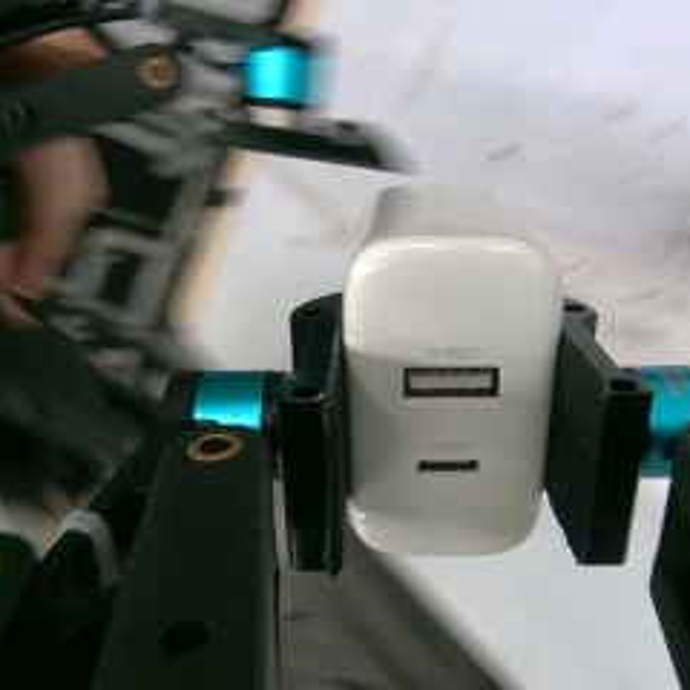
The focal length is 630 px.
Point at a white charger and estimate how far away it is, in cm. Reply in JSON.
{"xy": [455, 286], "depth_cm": 8.9}
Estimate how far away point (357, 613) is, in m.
0.389
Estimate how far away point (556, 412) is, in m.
0.096
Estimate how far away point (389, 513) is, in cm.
10.1
